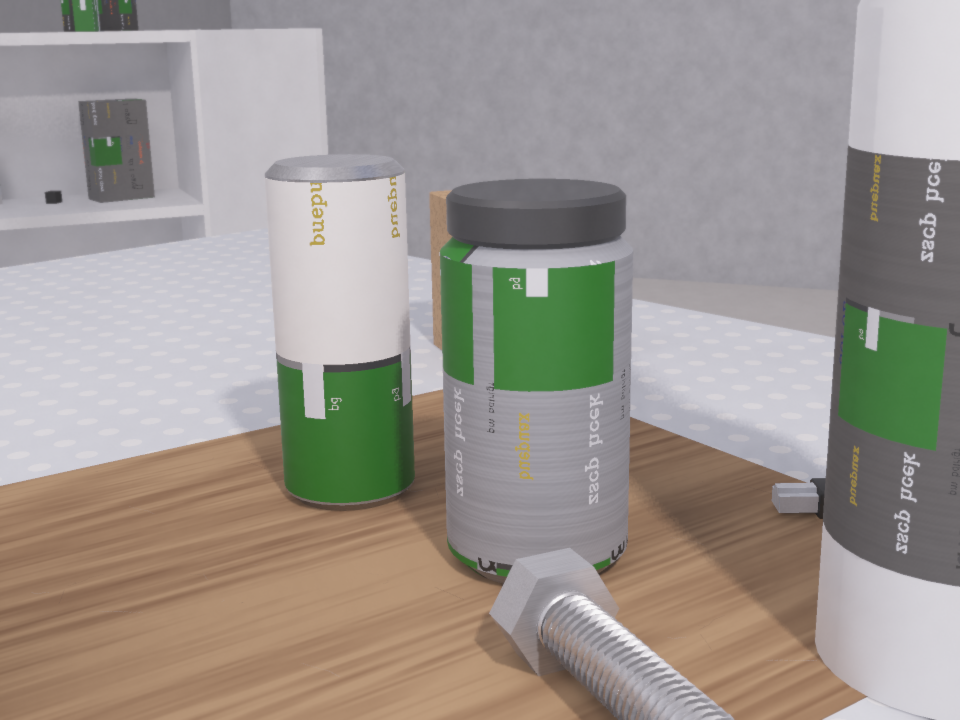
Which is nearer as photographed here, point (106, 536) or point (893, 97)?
point (893, 97)

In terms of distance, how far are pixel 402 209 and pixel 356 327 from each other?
0.048 m

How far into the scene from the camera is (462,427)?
394 millimetres

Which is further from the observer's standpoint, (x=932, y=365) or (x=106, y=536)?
(x=106, y=536)

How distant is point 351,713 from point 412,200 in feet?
13.388

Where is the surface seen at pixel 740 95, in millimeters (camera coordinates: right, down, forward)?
(836, -849, 3826)

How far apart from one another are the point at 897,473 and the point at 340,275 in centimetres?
21.3

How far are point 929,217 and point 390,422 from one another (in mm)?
231

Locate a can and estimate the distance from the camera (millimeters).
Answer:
(342, 328), 444 millimeters

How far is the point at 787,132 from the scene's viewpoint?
380.2 cm

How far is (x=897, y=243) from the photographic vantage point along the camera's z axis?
301 millimetres

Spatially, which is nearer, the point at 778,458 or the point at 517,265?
the point at 517,265

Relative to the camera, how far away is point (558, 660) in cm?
33.6

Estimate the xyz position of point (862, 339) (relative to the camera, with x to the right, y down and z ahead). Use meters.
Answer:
(0.102, -0.005, 0.317)

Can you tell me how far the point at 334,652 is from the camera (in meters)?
0.363

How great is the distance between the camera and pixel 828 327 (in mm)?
3412

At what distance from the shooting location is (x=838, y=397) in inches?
13.11

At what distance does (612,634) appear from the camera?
32.2cm
